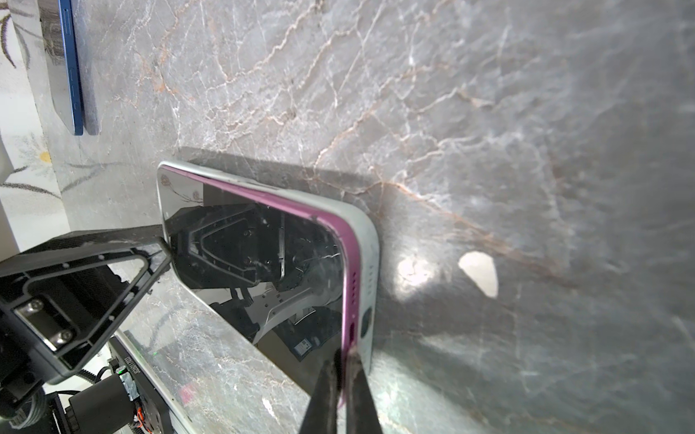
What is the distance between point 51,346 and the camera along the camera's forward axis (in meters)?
0.146

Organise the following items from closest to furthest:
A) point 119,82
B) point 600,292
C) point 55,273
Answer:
point 600,292
point 55,273
point 119,82

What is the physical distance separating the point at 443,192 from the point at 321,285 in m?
0.047

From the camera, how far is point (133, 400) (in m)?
0.350

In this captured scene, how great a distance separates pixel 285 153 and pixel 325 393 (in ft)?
0.263

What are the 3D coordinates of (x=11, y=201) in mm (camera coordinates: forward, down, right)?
(469, -25, -581)

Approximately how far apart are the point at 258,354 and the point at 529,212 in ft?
0.511

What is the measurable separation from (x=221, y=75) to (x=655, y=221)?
151 mm

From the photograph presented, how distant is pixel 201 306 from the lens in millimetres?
199

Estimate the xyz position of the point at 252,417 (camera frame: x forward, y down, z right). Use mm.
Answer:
(187, 127, -64)

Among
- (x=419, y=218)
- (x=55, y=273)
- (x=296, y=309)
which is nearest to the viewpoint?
(x=419, y=218)

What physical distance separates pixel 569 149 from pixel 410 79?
1.60 inches

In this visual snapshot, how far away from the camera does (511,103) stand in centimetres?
6.5

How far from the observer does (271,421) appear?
6.73 inches

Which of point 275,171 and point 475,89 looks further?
point 275,171

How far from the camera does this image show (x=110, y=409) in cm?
33.2

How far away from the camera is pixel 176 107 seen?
0.159 meters

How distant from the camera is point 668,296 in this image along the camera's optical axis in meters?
0.056

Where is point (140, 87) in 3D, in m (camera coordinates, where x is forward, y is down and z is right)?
(0.183, -0.081, -0.138)

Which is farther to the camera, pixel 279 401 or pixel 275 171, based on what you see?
pixel 279 401

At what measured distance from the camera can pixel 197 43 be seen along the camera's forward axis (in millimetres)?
133

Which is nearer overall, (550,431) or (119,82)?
(550,431)

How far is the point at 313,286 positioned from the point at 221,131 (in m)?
0.090
